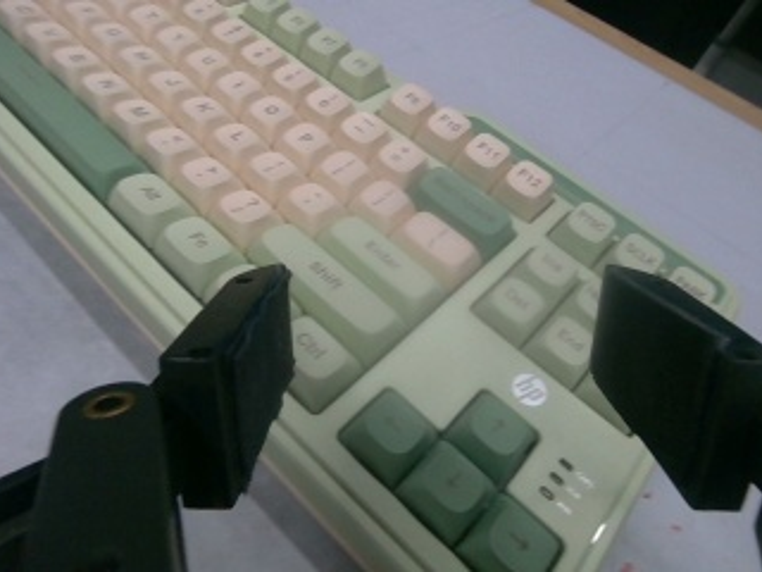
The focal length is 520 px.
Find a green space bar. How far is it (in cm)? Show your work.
Pixel: (29, 89)
Endpoints: (9, 106), (44, 70)
Size in the image = √((44 − 9)² + (106 − 70)²) = 50 px
True size ≈ 1.7 cm
Distance from the camera = focal length × true size / size in the image = 520 × 1.7 / 50 = 17.7 cm
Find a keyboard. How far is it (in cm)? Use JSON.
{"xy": [217, 146], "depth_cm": 17.5}
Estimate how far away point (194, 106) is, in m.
0.183
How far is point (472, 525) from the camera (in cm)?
12.1
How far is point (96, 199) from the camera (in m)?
0.161
